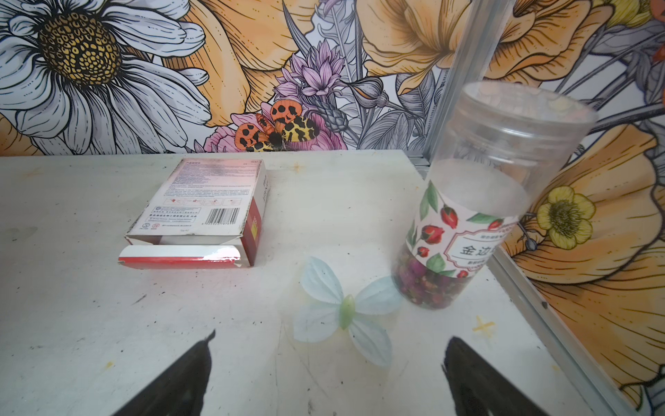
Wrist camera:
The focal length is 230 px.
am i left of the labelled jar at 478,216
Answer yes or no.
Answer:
yes
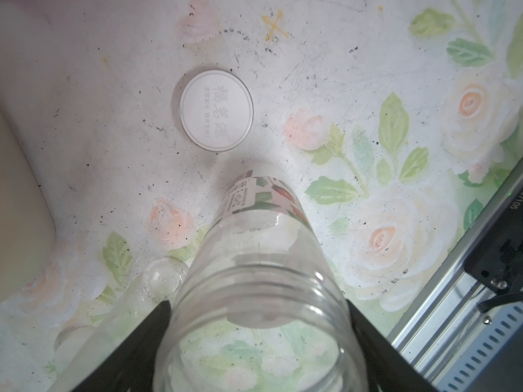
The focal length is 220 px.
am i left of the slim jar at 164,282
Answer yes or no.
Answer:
no
